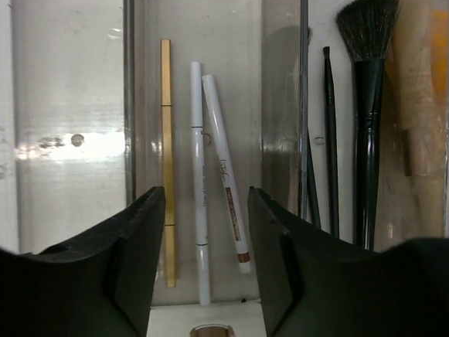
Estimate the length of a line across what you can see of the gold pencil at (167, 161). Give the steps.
Actual size ~ 15.9 cm
Endpoints: (164, 39), (171, 287)
Apparent size = sqrt((171 - 164)**2 + (287 - 39)**2) = 248 px
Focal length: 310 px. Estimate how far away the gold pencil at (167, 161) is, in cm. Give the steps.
Depth = focal length * actual size / apparent size = 310 * 15.9 / 248 = 19.9 cm
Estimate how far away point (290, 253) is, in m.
0.072
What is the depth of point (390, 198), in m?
0.202
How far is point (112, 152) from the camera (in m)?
0.191
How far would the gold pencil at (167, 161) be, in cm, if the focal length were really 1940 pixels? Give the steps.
Depth = focal length * actual size / apparent size = 1940 * 15.9 / 248 = 124.4 cm
